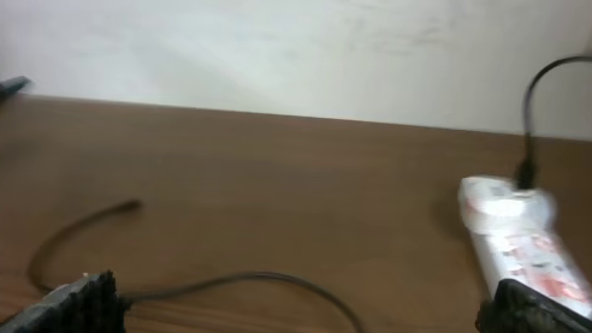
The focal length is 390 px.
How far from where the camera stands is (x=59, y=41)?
0.629 metres

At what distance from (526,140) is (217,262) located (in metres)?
0.491

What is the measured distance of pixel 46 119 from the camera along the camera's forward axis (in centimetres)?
59.7

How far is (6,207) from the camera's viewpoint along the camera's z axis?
1.342 feet

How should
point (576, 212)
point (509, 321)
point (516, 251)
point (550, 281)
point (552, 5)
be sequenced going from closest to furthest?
1. point (509, 321)
2. point (550, 281)
3. point (516, 251)
4. point (576, 212)
5. point (552, 5)

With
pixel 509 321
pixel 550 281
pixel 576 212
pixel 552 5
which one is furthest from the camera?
pixel 552 5

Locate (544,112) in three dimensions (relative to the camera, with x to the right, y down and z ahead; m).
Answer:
(0.379, -0.082, 0.576)

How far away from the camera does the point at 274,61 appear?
59.8 cm

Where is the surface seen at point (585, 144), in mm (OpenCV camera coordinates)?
(442, -33, 576)

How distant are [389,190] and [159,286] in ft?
0.868

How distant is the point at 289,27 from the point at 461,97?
28.2cm

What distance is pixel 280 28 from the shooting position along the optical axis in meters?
0.571

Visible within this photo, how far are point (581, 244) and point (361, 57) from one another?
363mm

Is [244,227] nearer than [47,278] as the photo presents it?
No

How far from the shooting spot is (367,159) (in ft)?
1.703

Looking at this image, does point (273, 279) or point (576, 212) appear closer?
point (273, 279)

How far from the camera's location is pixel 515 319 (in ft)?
0.274

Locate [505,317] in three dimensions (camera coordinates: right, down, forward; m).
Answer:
(0.048, 0.034, 0.088)

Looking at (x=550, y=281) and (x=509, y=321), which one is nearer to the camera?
(x=509, y=321)

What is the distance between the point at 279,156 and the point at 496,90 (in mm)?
342

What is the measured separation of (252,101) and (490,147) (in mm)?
371

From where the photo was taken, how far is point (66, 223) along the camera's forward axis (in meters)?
0.390

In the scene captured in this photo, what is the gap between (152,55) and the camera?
62.0cm
